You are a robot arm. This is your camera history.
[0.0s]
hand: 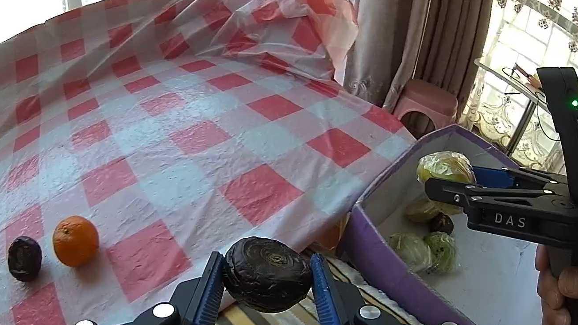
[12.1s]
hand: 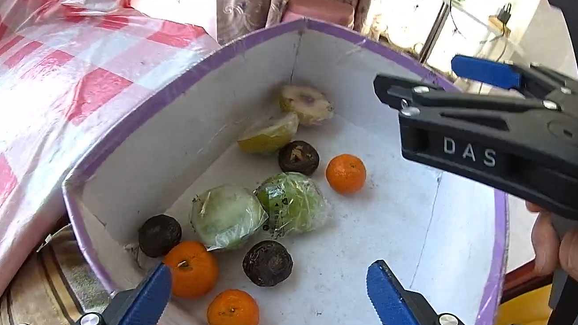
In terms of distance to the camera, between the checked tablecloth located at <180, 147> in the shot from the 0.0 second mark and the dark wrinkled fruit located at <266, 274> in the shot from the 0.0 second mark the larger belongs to the checked tablecloth.
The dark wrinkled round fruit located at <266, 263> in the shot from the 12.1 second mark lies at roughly 20 centimetres from the camera.
